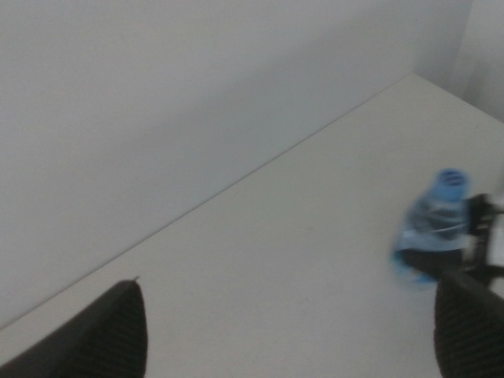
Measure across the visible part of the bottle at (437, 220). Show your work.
Physical span: about 12.7 cm
Edges: (417, 283), (455, 169)
Span in pixels = sqrt((455 - 417)^2 + (283 - 169)^2) = 120 px
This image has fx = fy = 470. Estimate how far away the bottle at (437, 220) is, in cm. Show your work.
Depth = focal length * physical span / span in pixels = 470 * 12.7 / 120 = 49.7 cm
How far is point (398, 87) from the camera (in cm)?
84.9
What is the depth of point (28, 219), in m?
0.519
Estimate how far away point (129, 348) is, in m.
0.108
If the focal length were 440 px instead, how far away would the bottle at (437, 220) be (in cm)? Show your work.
Depth = focal length * physical span / span in pixels = 440 * 12.7 / 120 = 46.6 cm
